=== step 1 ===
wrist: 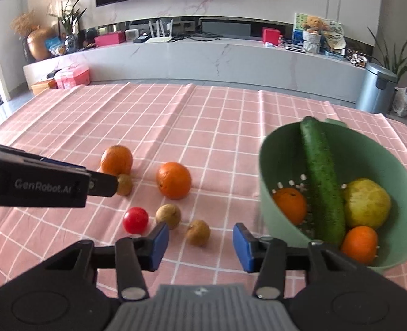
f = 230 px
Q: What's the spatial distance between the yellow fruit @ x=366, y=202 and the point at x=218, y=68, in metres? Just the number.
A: 1.57
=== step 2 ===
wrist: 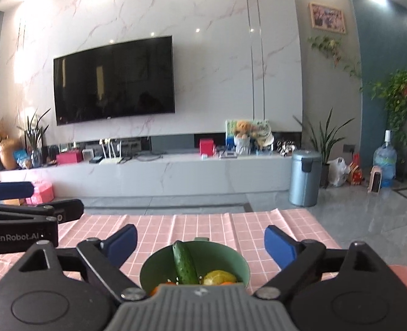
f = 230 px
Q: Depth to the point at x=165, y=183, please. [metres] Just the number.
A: 1.90
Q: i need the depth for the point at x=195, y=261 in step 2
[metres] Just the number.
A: 0.46
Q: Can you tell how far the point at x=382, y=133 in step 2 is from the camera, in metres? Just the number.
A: 2.04
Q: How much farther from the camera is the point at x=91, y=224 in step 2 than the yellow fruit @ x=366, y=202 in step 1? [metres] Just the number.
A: 0.49
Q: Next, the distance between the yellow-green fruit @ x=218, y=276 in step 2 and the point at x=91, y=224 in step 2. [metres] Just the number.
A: 0.51
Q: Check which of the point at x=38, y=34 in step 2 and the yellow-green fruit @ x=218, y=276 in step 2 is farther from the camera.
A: point at x=38, y=34 in step 2
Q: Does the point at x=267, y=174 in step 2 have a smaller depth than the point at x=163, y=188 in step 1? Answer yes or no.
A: no
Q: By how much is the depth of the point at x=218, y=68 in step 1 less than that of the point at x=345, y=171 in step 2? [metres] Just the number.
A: 0.33
